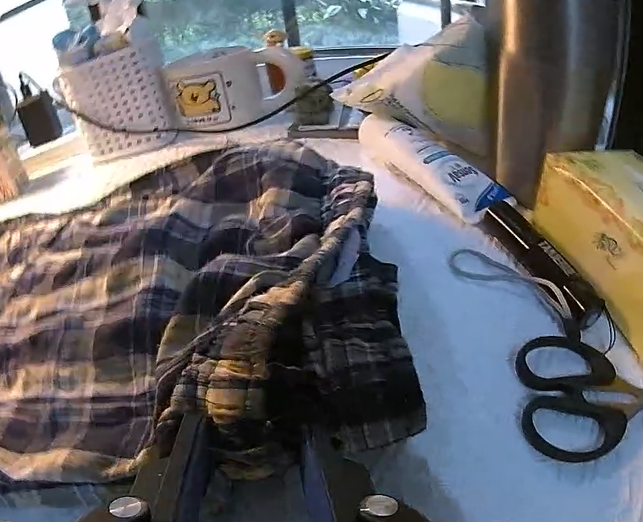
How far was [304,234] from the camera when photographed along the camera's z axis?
0.548 ft

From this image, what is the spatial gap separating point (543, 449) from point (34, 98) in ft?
1.86

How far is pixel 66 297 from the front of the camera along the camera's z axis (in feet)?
0.56

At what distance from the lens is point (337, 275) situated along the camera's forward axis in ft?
0.48

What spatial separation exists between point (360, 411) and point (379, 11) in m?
2.18

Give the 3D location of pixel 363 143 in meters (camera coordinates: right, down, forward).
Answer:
(0.034, -0.091, 0.310)

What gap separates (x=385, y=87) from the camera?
26.2 cm

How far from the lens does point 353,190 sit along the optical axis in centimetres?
18.1

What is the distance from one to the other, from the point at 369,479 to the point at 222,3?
6.754 feet

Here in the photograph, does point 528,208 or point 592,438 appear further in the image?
point 528,208

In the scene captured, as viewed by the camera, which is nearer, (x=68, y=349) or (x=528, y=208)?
(x=68, y=349)

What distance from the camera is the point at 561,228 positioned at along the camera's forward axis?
20.1 cm

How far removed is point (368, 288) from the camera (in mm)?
146

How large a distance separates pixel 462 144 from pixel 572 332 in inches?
6.27

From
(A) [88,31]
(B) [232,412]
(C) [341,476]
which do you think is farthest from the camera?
(A) [88,31]

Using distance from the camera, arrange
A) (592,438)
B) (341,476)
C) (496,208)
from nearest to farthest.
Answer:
(341,476)
(592,438)
(496,208)

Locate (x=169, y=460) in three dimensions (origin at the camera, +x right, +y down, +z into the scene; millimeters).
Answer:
(-35, 46, 84)

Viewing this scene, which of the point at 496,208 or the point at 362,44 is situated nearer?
the point at 496,208

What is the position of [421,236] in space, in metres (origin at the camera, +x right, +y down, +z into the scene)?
(0.057, -0.015, 0.231)

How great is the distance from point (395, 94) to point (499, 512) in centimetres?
24.5

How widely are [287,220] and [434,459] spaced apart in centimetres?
11.1

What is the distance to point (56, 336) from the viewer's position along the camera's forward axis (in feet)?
0.51

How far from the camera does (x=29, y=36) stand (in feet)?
4.83
